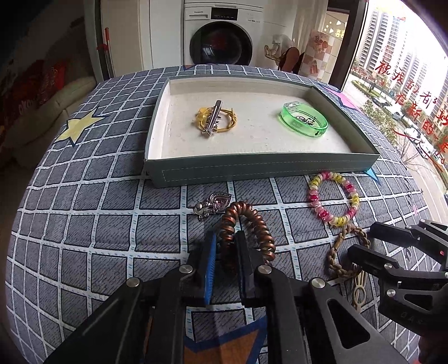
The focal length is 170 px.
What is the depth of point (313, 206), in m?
0.15
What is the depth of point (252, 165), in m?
0.15
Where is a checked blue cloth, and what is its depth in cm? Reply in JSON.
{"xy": [84, 202], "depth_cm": 13.6}
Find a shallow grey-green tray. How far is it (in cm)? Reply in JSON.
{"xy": [260, 170], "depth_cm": 15.6}
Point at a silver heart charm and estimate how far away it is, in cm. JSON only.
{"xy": [214, 206], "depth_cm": 14.3}
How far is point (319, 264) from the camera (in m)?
0.12
